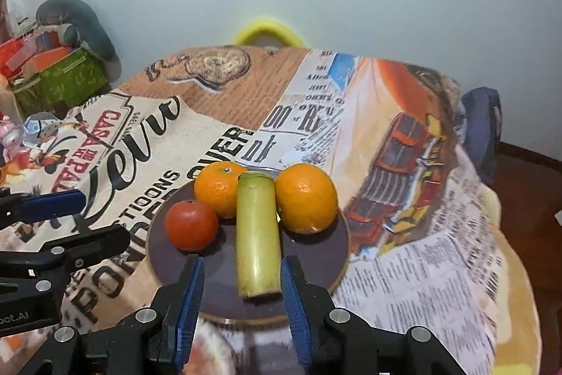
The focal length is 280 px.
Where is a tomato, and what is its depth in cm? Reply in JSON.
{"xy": [192, 222], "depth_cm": 23.9}
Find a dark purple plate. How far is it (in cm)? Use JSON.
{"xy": [323, 253], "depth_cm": 24.5}
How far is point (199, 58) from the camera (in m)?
0.509
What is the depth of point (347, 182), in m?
0.307
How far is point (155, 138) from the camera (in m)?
0.397
